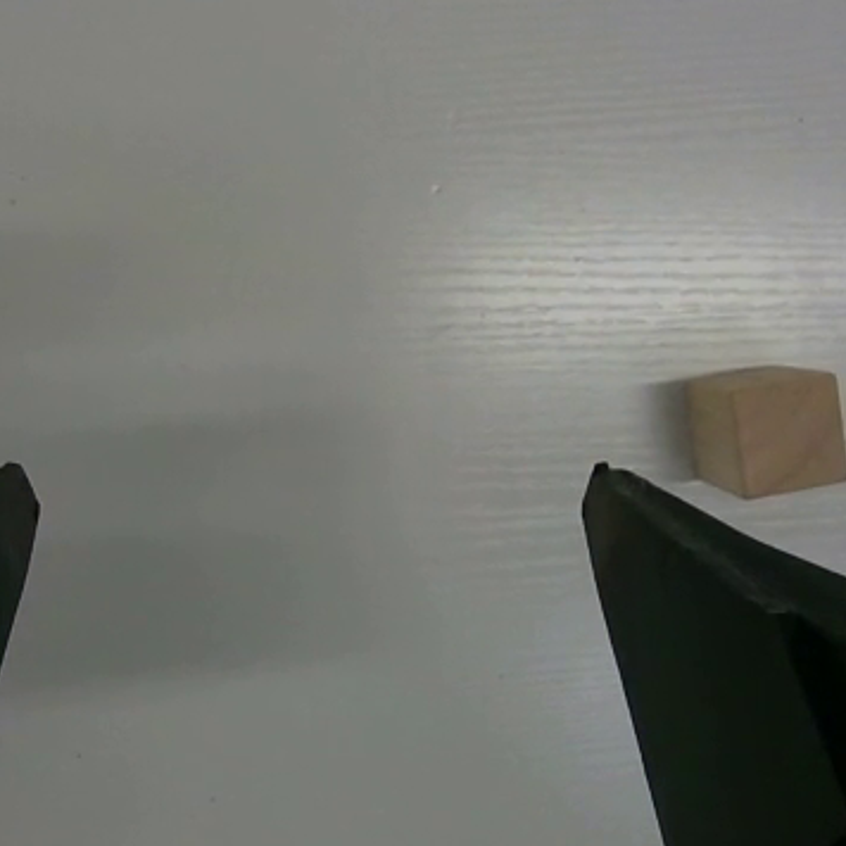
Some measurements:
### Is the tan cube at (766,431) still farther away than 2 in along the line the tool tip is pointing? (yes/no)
yes

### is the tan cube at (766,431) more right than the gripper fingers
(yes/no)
yes

